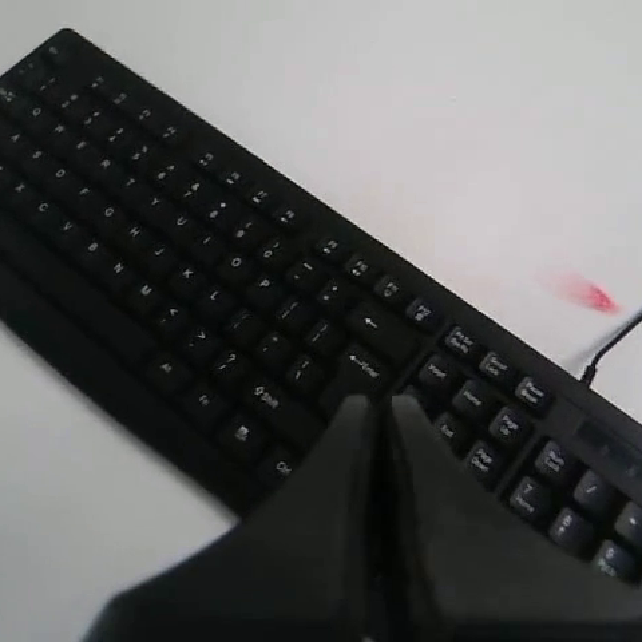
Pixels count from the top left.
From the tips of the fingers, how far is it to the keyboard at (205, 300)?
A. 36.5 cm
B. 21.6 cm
B
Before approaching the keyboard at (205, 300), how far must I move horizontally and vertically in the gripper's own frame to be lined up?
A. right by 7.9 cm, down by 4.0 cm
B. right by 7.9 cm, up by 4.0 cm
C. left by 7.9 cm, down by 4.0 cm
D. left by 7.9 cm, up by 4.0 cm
C
